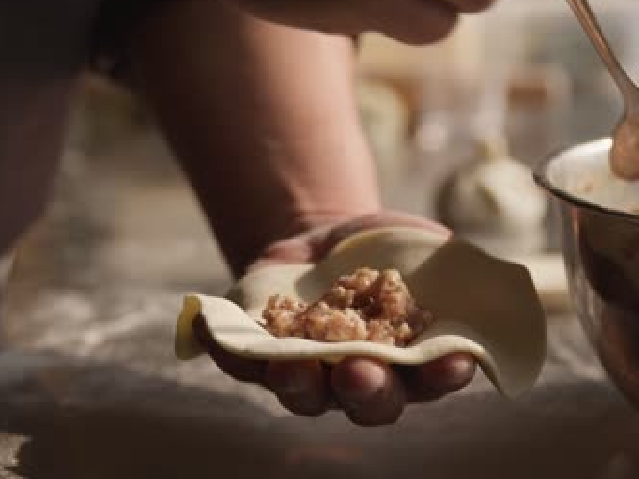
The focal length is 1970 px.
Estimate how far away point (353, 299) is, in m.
0.749
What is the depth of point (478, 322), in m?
0.766
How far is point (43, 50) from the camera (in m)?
0.946
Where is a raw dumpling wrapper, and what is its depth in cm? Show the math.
Position in the image: (434, 281)
Edges: (183, 304), (541, 308)
Apparent span = √((541 - 183)² + (308 - 304)²) = 358 px
True span ≈ 14.0 cm
Distance from the camera = focal length × true span / apparent span = 1970 × 14.0 / 358 = 77.0 cm
